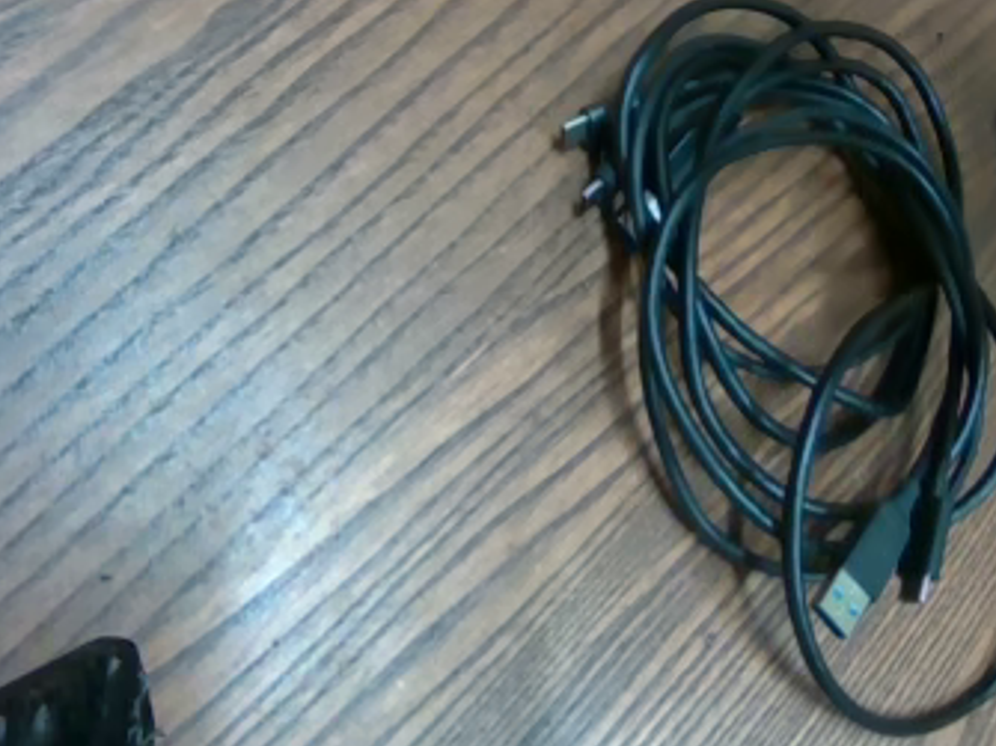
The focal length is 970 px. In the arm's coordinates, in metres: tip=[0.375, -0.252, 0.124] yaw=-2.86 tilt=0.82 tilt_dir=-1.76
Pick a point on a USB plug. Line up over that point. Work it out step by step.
USB plug: at (854, 598)
Spot straight below the gripper: (354, 640)
Error right in the image: about 0.128 m
Error up in the image: about 0.010 m
Image right, in the arm's axes = (cos(yaw), sin(yaw)) = (cos(-2.86), sin(-2.86)) = (-0.961, -0.278)
Image up, in the arm's axes = (-sin(yaw), cos(yaw)) = (0.278, -0.961)
Move = error right * image right + error up * image up = 0.128 * (-0.961, -0.278) + 0.010 * (0.278, -0.961) = (-0.120, -0.045) m
Goal = tip + move = (0.375, -0.252) + (-0.120, -0.045) = (0.255, -0.297) m
Length of the move = sqrt((-0.120)^2 + (-0.045)^2) = 0.128 m
Lined up to begin with (within 0.02 m)? 0.128 >= 0.02, so no
